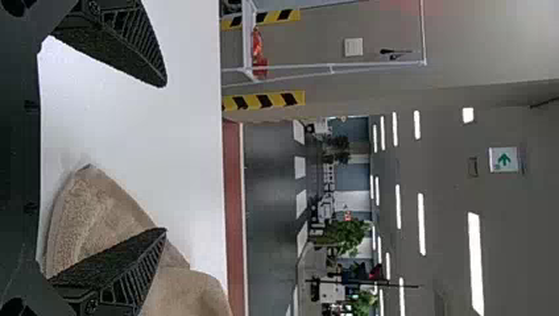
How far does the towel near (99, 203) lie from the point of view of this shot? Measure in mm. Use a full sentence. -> The z-distance from the camera to the towel near (99, 203) is 269 millimeters.
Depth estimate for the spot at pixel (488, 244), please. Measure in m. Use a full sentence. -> The distance between the lens and the spot at pixel (488, 244) is 3.262 meters.
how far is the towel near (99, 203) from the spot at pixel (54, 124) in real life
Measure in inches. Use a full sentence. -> The towel near (99, 203) lies at a distance from the spot at pixel (54, 124) of about 3.2 inches.
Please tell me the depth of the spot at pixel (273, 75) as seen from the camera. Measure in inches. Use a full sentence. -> In camera coordinates, the spot at pixel (273, 75) has a depth of 82.0 inches.
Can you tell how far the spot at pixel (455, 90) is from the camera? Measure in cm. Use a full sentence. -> The range from the camera to the spot at pixel (455, 90) is 193.5 centimeters.
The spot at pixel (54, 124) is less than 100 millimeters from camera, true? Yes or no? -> no
